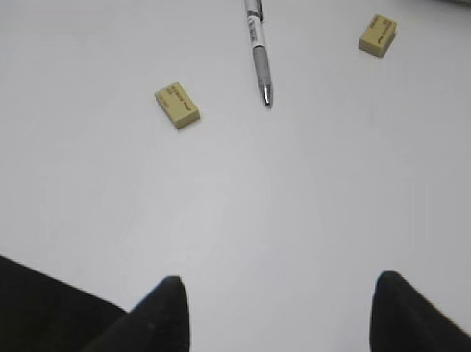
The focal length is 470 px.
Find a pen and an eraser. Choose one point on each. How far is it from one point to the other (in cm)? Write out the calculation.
Pen: pixel (263, 90), depth ≈ 37.6 cm
Eraser: pixel (174, 100), depth ≈ 36.2 cm
Offset in the image plane ≈ 6.9 cm
Depth offset = 37.6 - 36.2 = 1.4 cm
Straight-line distance = sqrt(offset in the image plane^2 + depth offset^2) = sqrt(6.9^2 + 1.4^2) = 7.0 cm
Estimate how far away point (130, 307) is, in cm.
31.2
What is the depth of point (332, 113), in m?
0.38
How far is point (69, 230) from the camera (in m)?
0.33
